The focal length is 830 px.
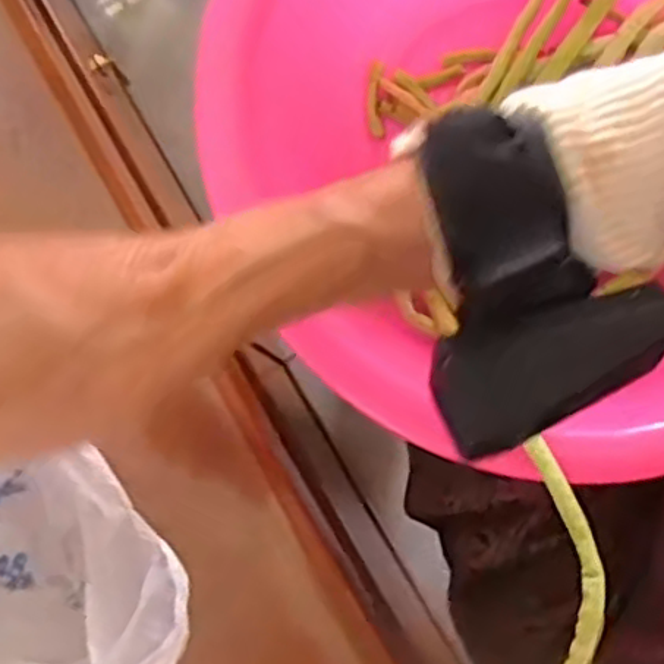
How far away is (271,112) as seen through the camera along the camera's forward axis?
1.243 feet

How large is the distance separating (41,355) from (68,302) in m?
0.01

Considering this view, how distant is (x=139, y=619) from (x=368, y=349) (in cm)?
12.7

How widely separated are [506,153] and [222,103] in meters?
0.18

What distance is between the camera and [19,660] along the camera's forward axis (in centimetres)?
37.6

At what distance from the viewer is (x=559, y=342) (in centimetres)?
23.3

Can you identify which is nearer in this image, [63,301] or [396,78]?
[63,301]

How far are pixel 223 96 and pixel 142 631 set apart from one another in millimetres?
209

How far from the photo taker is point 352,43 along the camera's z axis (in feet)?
1.40

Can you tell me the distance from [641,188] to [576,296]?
0.119ft

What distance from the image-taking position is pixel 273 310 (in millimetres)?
233

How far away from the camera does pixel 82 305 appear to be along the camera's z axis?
0.23 meters

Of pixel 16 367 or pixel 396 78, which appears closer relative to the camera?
pixel 16 367

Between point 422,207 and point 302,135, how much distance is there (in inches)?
7.61

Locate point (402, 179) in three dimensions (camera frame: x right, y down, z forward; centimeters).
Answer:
(1.9, -4.2, 22.3)

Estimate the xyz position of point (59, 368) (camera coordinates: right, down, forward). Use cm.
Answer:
(-6.6, 0.7, 22.4)

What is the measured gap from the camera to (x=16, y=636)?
379mm

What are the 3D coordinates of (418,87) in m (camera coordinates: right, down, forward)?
(0.044, -0.127, 0.415)

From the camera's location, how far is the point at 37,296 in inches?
8.86

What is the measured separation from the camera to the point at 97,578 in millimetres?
366
